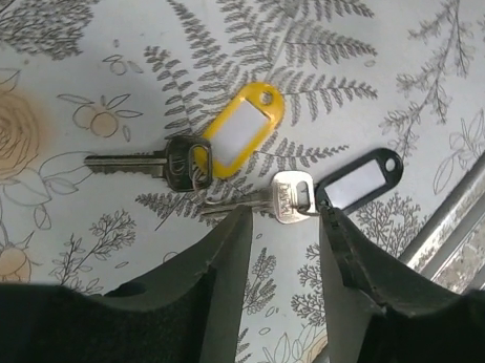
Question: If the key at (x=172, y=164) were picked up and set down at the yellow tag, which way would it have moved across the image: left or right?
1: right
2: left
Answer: 1

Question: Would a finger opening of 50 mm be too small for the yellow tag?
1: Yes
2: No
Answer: 2

